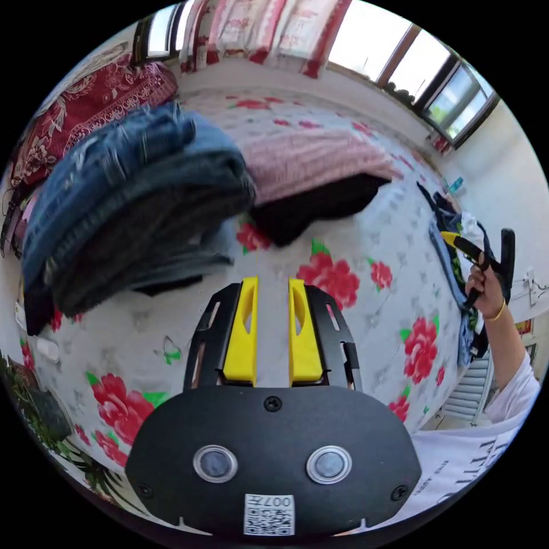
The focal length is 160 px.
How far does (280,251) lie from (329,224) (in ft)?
0.51

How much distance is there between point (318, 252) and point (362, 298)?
0.15 metres

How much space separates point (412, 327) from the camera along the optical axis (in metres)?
0.33

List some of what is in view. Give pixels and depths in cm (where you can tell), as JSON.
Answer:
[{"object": "black garment", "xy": [309, 205]}, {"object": "folded pink floral pants", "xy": [315, 163]}, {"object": "flowered bed cover", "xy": [354, 297], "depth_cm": 32.8}]

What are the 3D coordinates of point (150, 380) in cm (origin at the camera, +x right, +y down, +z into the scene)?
(-23.1, 18.6, 20.6)

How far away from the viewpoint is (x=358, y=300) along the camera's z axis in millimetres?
328

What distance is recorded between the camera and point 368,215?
42.1cm

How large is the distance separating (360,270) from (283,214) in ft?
0.73

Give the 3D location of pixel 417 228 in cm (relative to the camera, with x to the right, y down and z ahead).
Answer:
(56.9, -20.2, 47.9)

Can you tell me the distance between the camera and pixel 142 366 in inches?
8.26

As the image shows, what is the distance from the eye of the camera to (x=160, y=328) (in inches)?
9.43

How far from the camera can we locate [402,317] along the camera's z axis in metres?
0.34

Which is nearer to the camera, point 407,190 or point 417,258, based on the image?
point 417,258

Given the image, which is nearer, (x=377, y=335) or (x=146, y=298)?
(x=146, y=298)

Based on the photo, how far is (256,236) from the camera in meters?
0.33

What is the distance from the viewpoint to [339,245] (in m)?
0.36

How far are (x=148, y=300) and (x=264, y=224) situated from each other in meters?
0.27

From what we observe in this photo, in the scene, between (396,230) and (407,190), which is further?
(407,190)
